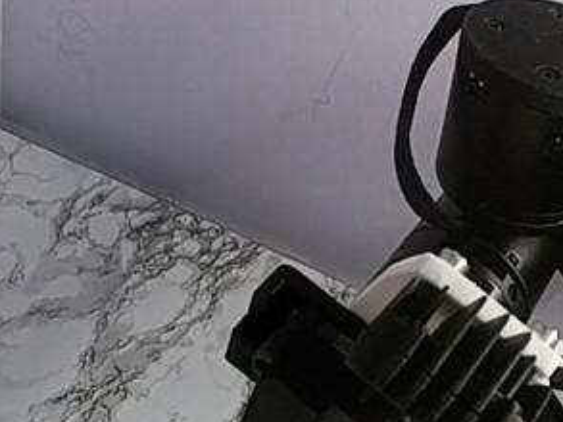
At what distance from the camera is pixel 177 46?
703mm

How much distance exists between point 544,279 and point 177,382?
0.423m

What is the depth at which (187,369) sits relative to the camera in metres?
0.597

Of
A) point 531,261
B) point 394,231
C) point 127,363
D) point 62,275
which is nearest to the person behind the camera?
point 531,261

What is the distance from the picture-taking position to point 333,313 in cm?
18.5

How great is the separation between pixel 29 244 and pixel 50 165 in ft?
0.447

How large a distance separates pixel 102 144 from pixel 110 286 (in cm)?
24.3

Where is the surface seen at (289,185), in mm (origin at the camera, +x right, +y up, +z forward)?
(9, 30, 752)

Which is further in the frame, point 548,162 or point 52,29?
point 52,29

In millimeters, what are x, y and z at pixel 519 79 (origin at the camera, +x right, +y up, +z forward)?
(65, 37, 169)

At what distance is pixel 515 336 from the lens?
0.111 meters

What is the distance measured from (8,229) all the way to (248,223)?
291 mm

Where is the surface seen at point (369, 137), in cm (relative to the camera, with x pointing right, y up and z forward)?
(9.3, 7.9, 68.3)

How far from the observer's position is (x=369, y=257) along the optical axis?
77.1 centimetres

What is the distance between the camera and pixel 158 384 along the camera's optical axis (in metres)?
0.577

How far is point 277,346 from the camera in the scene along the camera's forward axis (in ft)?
0.587

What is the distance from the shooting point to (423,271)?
0.411 ft

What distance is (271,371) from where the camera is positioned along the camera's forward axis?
6.91 inches

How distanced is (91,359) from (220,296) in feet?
0.516

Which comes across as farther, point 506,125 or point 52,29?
point 52,29

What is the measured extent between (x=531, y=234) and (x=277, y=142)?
1.749ft

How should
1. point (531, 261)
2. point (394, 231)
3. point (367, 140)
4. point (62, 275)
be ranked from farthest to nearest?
point (394, 231) > point (367, 140) > point (62, 275) > point (531, 261)

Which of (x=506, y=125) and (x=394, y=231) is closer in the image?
(x=506, y=125)
